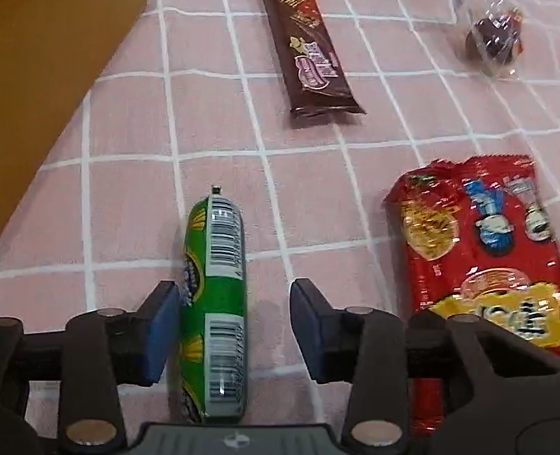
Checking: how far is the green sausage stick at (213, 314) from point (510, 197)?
about 13.9 centimetres
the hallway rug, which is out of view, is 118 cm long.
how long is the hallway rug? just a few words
118 cm long
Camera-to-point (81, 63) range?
about 18.2 centimetres
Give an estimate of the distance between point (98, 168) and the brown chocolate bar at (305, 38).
about 12.0 centimetres
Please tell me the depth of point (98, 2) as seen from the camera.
about 17.3 centimetres
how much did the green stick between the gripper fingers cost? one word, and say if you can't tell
unknown
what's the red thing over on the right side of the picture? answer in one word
packet
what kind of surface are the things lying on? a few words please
pinkish tiles with white grout
